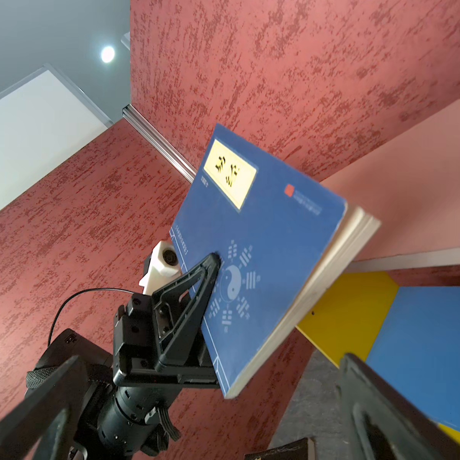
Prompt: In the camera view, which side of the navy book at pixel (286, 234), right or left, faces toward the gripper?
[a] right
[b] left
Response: b

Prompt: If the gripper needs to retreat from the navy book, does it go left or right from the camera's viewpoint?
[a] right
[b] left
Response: b

